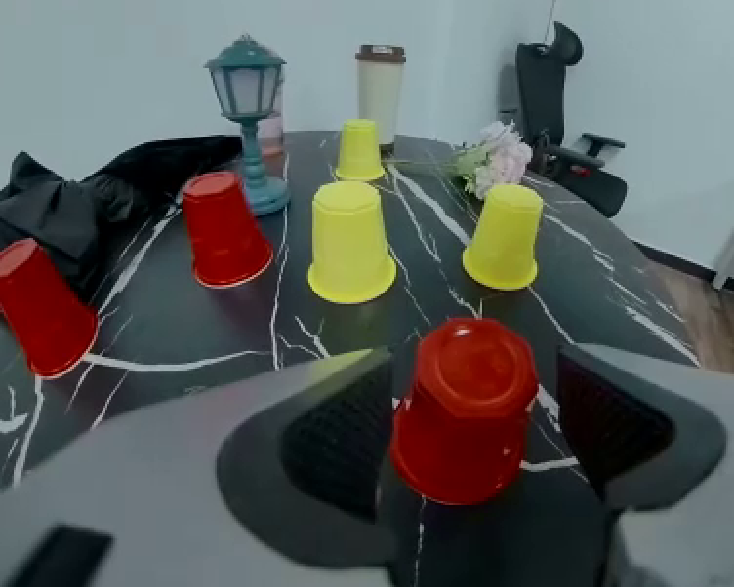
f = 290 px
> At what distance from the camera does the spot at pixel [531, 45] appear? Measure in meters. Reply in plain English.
Close to 0.801 m.
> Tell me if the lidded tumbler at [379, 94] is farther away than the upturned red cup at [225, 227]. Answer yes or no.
yes
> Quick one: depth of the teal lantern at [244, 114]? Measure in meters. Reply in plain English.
0.275 m from the camera.
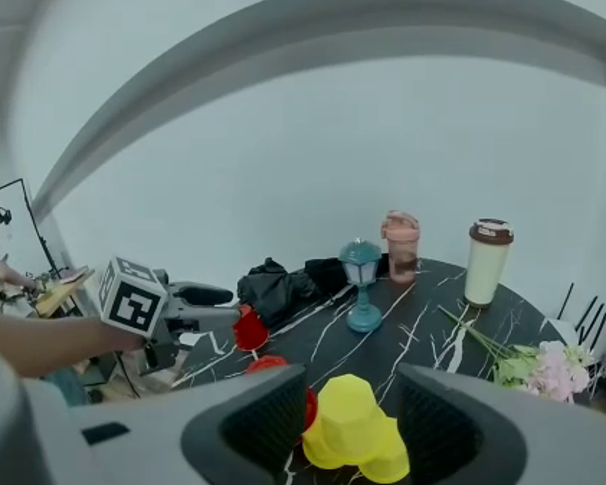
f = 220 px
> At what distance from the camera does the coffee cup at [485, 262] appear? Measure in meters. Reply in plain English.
Close to 0.327 m.
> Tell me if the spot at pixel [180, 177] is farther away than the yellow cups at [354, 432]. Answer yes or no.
yes
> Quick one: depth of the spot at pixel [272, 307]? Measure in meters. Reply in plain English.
0.490 m from the camera.
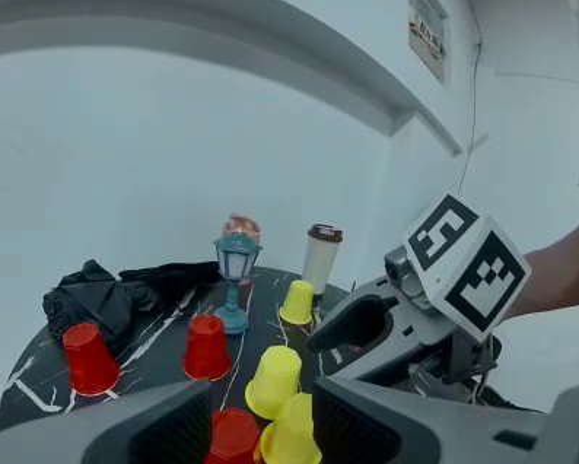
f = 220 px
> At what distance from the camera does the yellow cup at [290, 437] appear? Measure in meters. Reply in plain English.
Close to 0.148 m.
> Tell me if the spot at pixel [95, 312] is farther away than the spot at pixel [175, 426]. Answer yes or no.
yes
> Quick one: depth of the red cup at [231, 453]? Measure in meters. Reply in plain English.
0.112 m from the camera.
